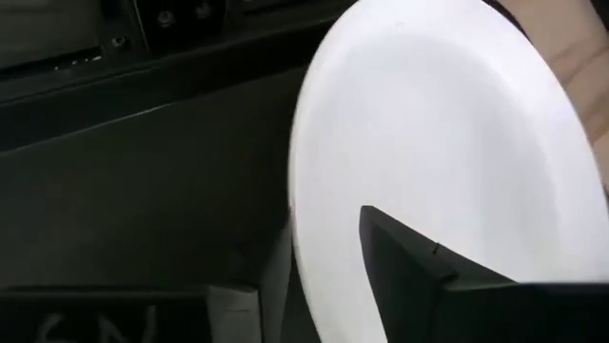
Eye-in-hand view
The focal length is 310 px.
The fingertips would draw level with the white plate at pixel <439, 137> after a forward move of 0.078 metres.
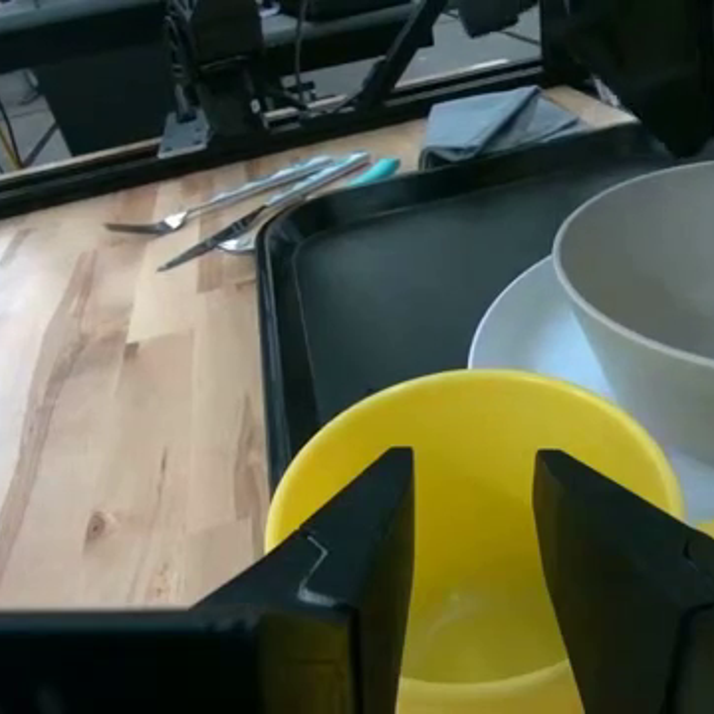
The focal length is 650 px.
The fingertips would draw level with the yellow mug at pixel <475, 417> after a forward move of 0.072 metres.
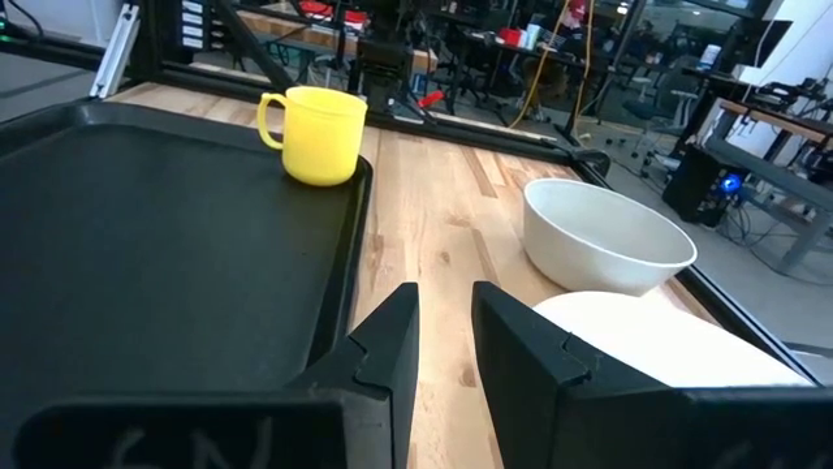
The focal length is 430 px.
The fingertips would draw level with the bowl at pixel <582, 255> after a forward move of 0.239 metres.
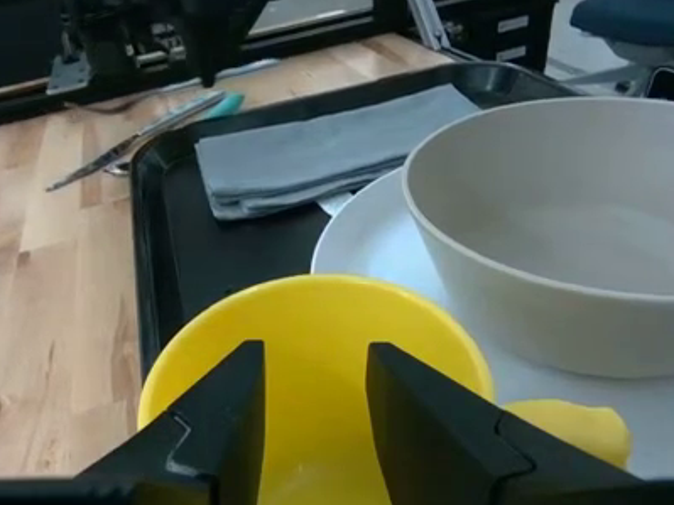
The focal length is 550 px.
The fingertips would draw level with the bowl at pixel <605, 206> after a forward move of 0.194 metres.
